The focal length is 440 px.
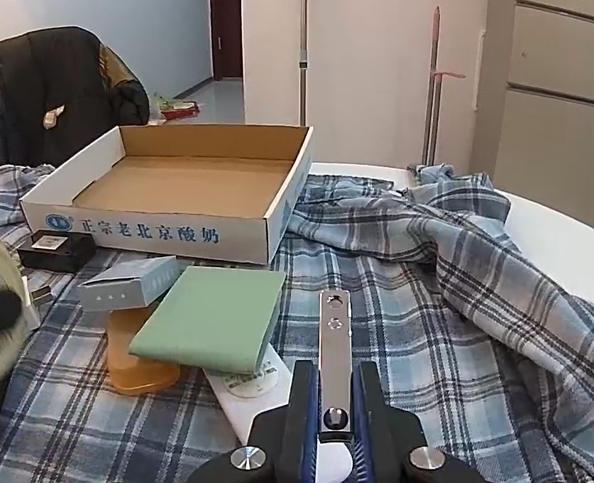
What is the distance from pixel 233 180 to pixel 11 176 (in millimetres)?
271

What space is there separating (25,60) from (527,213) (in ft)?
5.277

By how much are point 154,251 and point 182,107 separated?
10.548ft

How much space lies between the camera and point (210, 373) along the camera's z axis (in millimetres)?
217

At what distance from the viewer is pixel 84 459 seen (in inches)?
7.21

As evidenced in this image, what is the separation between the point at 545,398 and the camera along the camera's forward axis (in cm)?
19.4

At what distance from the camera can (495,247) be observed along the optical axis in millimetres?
250

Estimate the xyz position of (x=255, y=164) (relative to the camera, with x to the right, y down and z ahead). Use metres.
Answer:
(-0.044, -0.081, 0.457)

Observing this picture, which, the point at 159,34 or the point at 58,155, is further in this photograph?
the point at 159,34

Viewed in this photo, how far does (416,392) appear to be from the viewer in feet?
0.725

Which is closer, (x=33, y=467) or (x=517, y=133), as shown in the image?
(x=33, y=467)

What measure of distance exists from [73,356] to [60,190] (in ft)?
0.697

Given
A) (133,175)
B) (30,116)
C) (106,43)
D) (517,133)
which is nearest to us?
(133,175)

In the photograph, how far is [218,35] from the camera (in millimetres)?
4112

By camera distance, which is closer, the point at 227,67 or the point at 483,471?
the point at 483,471

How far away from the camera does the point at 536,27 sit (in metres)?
0.959

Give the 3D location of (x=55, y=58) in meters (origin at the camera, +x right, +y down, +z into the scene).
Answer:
(-0.873, -0.657, 1.290)

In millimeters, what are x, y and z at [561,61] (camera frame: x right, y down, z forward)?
(726, -517, 984)

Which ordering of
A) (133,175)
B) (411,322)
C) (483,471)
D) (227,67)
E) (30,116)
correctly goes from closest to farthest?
(483,471)
(411,322)
(133,175)
(30,116)
(227,67)

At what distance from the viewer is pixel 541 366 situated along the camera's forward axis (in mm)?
207

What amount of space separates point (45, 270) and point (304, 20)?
150.1cm

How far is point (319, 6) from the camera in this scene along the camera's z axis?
4.900ft

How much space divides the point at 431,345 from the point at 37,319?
26.0 cm
